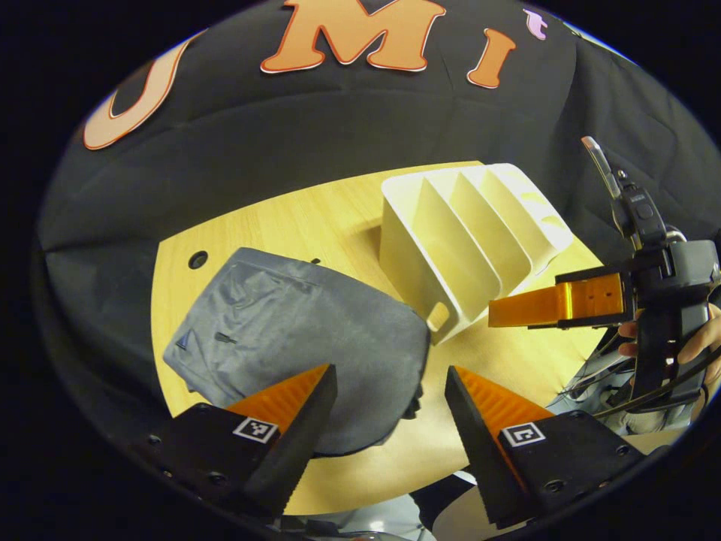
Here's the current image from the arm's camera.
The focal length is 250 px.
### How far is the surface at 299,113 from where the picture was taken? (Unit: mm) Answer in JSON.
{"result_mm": 408}

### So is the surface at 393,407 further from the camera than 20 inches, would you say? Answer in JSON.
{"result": false}

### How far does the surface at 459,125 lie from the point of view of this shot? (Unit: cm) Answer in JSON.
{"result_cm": 62.1}

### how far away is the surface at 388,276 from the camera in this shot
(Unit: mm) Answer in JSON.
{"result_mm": 449}

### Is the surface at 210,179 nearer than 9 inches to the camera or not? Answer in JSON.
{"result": false}

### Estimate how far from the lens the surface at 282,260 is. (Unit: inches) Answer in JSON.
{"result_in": 17.5}

